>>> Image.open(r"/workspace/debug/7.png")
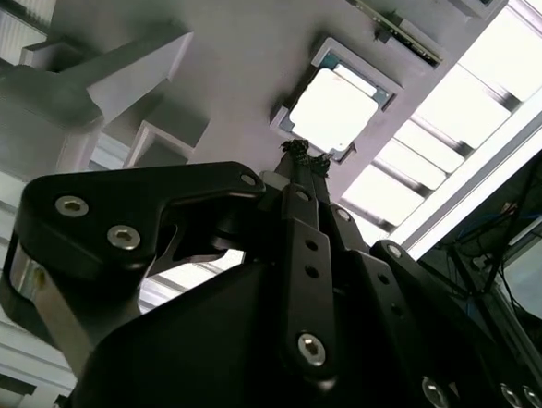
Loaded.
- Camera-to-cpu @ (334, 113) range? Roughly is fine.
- roughly 9 inches
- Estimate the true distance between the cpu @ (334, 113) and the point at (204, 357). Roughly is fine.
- roughly 7 inches
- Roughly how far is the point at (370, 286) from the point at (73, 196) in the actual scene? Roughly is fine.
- roughly 3 inches
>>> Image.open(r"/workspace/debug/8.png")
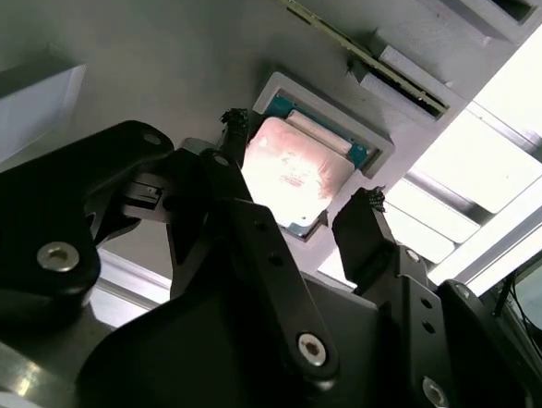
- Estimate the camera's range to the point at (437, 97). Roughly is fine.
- roughly 5 inches
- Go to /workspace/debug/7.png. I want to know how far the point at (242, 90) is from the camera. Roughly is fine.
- roughly 9 inches
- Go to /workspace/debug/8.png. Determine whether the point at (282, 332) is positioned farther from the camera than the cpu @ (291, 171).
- no
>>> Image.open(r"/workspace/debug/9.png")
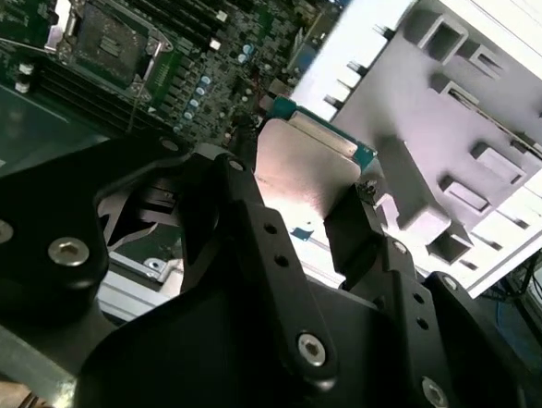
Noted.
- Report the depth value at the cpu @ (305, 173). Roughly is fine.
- roughly 6 inches
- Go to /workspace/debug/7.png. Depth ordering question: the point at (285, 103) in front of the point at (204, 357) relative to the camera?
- no
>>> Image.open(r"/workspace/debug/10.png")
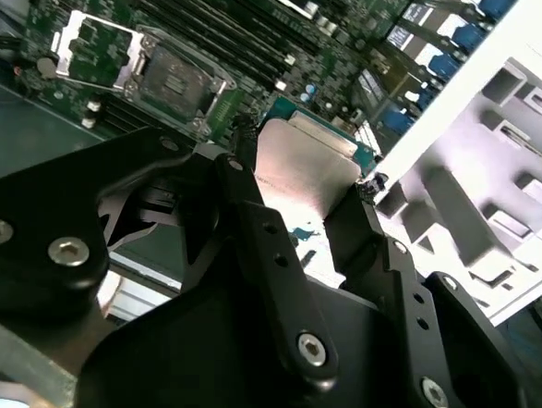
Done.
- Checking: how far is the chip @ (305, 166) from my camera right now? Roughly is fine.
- roughly 6 inches
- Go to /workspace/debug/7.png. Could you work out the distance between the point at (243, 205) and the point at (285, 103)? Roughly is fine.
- roughly 6 inches
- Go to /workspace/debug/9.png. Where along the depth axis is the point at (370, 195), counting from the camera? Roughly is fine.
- roughly 6 inches
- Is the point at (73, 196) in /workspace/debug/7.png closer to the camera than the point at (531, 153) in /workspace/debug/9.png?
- yes
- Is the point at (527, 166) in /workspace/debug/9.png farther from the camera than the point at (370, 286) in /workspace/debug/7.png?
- yes
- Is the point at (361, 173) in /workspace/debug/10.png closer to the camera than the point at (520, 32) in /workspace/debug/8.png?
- no
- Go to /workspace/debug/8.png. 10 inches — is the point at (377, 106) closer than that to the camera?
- yes
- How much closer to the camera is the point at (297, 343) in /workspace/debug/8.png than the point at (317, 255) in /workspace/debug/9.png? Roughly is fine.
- 16 inches
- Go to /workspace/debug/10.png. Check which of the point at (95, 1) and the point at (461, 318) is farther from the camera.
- the point at (95, 1)
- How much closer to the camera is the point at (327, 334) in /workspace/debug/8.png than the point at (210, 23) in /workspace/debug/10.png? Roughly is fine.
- 10 inches
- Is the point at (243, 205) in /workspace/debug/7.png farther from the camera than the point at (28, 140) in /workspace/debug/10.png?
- no
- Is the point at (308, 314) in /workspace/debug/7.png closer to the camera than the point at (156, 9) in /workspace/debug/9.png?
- yes
